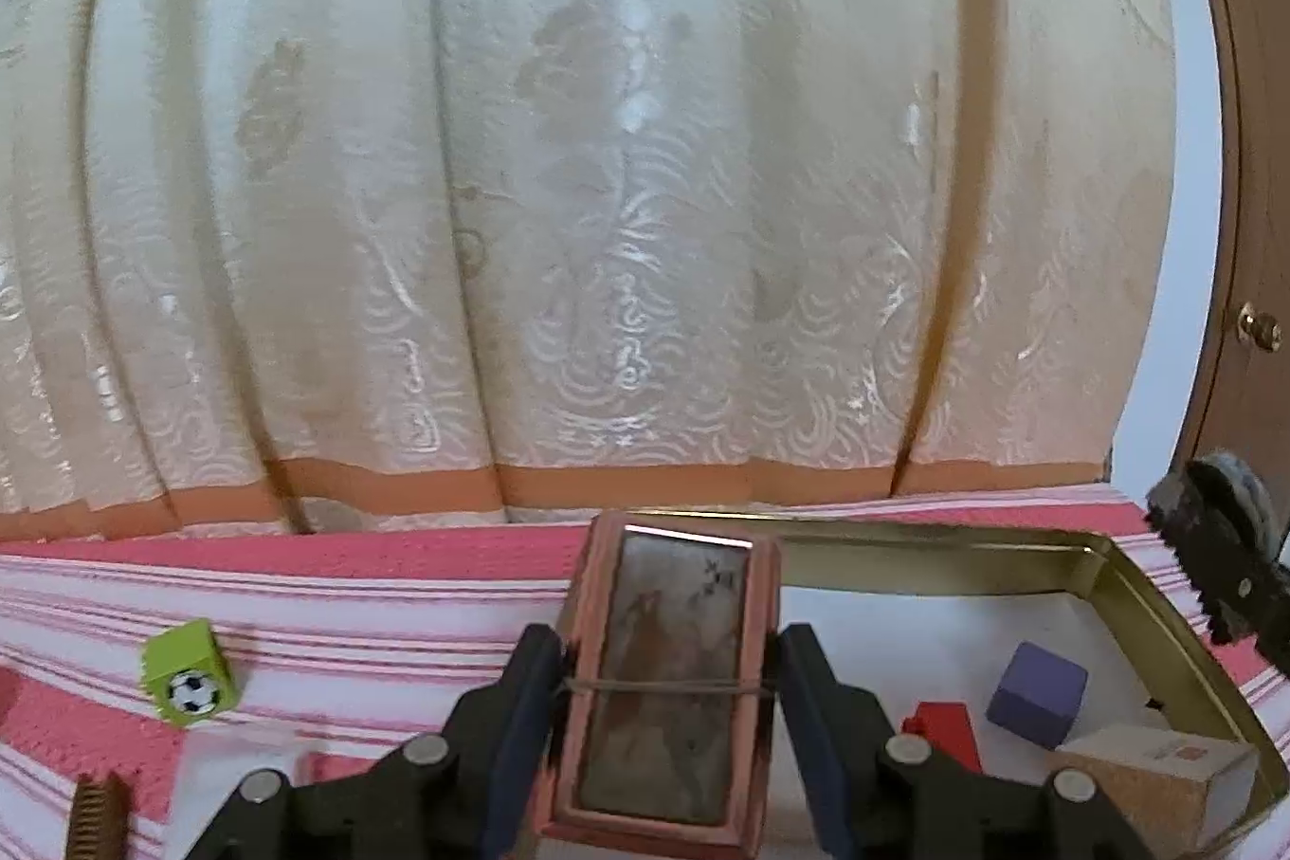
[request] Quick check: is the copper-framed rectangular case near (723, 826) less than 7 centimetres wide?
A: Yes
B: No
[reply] A: Yes
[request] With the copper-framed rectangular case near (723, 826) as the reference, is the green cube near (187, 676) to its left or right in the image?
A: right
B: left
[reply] B: left
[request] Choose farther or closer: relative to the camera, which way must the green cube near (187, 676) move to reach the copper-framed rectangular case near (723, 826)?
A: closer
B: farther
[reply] A: closer
